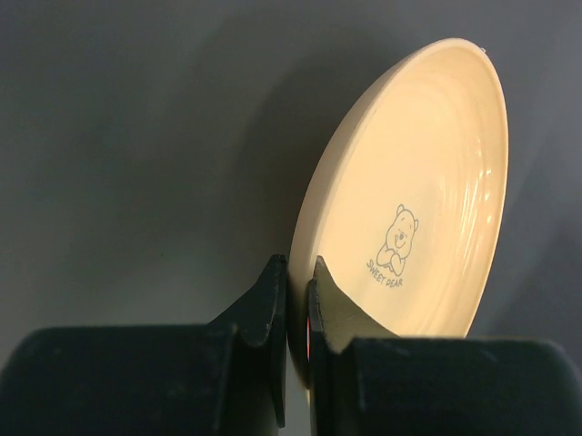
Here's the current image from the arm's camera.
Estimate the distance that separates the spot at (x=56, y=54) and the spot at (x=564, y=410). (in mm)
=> Best guess: 180 mm.
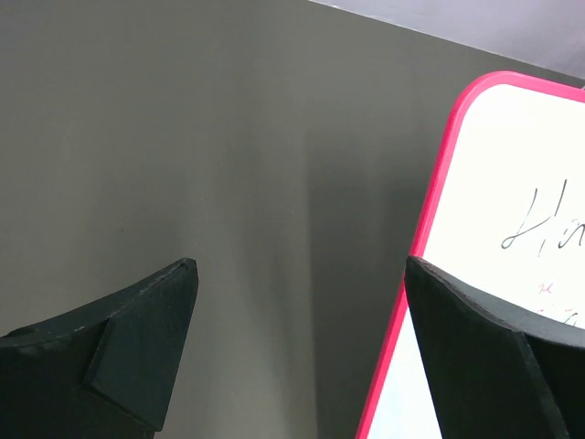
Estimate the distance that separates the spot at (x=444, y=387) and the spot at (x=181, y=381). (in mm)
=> Best guess: 216 mm.
